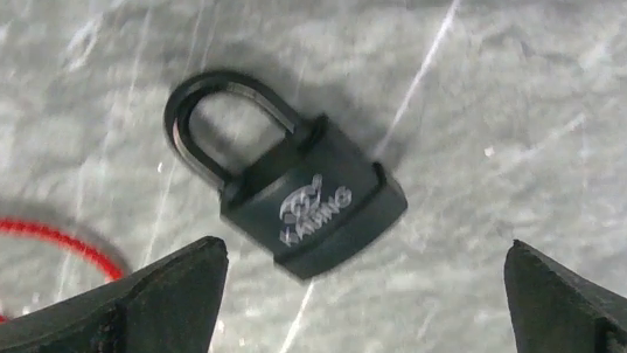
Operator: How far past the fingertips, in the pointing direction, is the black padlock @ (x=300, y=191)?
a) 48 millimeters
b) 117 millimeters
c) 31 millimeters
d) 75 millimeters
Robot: c)
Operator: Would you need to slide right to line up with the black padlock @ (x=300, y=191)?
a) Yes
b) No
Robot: b)
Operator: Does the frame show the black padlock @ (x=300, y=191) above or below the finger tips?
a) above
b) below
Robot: a)
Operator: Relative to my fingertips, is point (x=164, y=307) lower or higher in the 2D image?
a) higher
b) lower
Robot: b)
